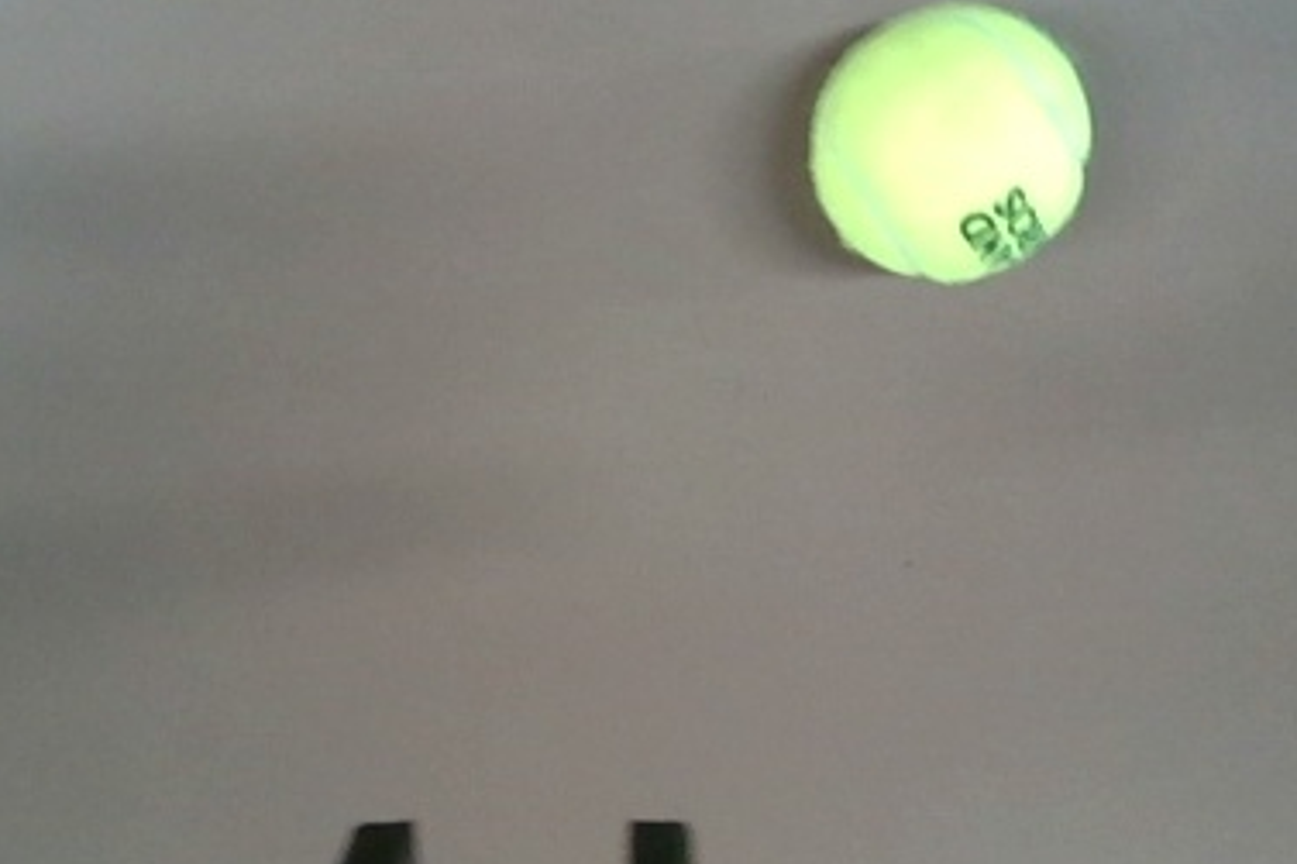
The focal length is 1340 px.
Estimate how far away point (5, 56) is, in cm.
34.4
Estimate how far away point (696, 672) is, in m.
0.412
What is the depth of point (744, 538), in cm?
39.7
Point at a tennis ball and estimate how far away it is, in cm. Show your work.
Position in the image: (951, 132)
Edges: (813, 142), (1088, 142)
Span in pixels = 1088 − 813 = 275 px
Real span ≈ 6.8 cm
Depth = focal length × real span ÷ span in pixels = 1340 × 6.8 ÷ 275 = 33.1 cm
